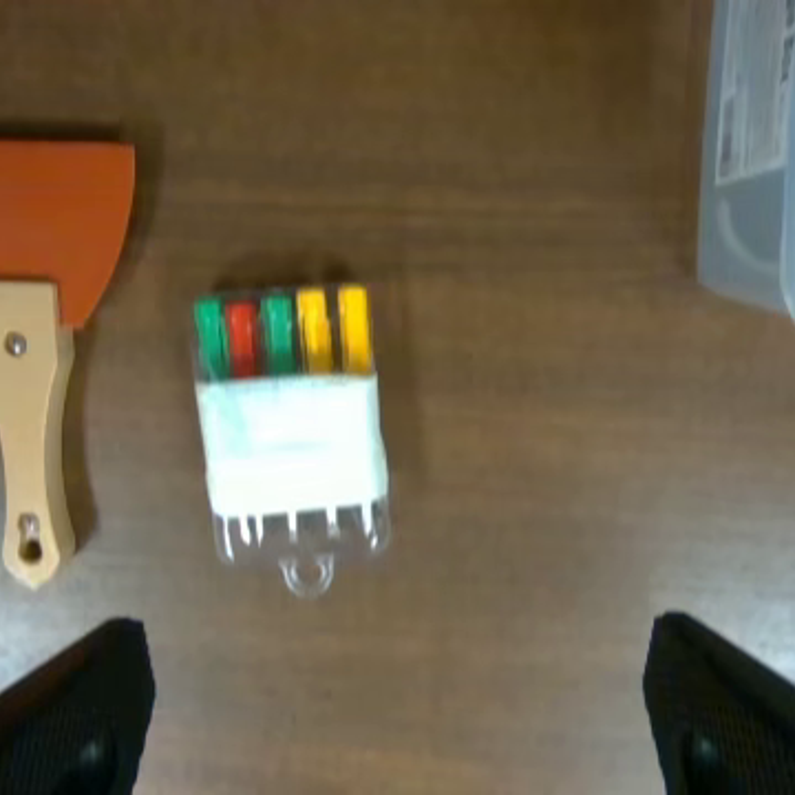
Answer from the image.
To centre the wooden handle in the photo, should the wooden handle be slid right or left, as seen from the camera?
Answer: right
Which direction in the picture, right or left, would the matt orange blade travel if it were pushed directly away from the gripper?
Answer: left
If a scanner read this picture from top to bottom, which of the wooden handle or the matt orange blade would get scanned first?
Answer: the matt orange blade
